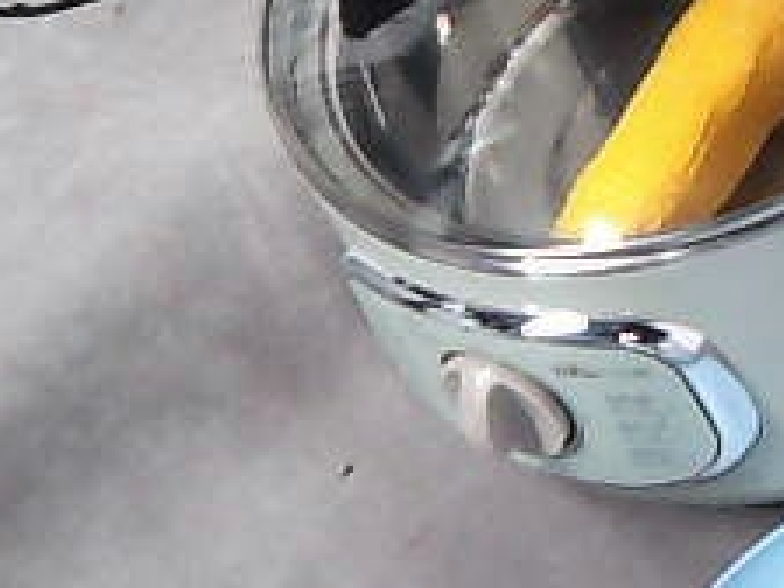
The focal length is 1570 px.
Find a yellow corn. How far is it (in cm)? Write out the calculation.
Position in the image: (750, 43)
Endpoints: (649, 70), (757, 153)
Span in pixels = √((757 − 649)² + (153 − 70)²) = 136 px
Physical span ≈ 3.9 cm
Depth = focal length × physical span / span in pixels = 1570 × 3.9 / 136 = 45.0 cm
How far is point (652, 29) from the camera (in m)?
0.520
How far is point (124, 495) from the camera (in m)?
0.568
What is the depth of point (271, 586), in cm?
52.2
